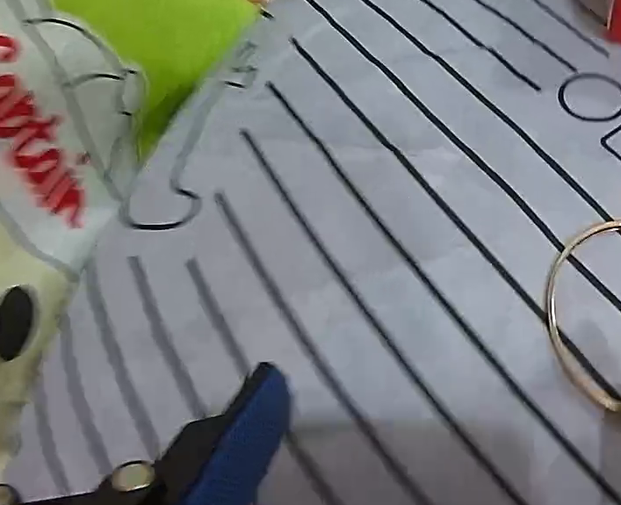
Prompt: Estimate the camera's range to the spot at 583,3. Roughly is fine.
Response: ~0.19 m

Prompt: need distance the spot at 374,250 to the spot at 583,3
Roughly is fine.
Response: ~0.14 m

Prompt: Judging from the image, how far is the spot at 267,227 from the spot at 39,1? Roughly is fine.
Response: ~0.12 m

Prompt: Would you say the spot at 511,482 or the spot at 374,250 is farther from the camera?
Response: the spot at 374,250

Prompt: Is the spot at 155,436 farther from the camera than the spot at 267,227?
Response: nope

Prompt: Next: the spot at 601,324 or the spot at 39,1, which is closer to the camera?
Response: the spot at 601,324

